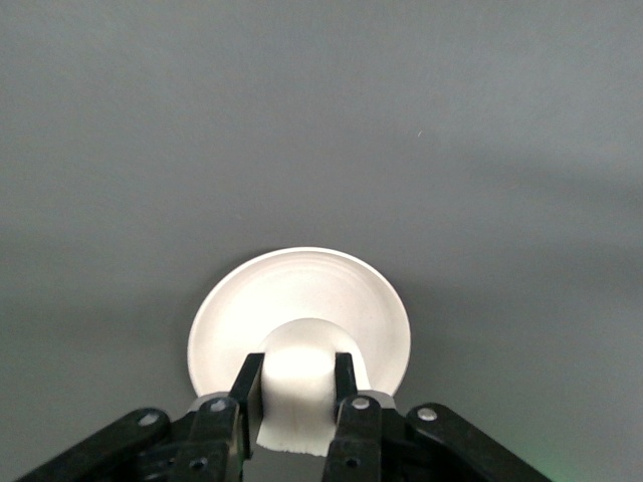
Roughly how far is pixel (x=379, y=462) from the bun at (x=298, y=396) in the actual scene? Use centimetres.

Approx. 5.3 centimetres.

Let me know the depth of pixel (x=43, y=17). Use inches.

Approx. 10.9 inches.

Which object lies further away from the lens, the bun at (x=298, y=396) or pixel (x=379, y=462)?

The bun at (x=298, y=396).

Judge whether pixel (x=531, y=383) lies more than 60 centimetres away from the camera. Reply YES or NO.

NO.

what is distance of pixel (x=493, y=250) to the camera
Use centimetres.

Approx. 37.7 centimetres.

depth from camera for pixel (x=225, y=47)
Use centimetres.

Approx. 29.9 centimetres.

